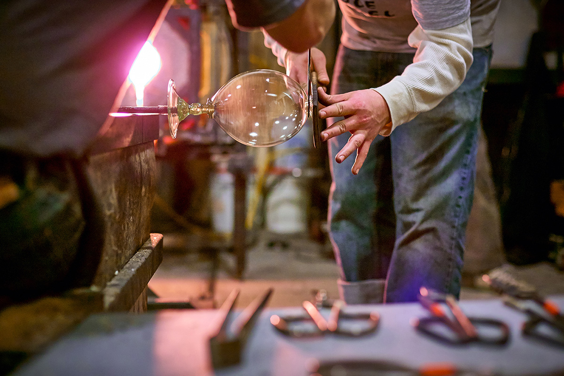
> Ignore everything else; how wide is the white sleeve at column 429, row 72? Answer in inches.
4.7 in
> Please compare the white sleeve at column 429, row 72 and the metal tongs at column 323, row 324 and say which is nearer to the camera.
the metal tongs
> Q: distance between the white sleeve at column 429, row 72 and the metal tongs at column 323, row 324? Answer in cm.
52.9 cm
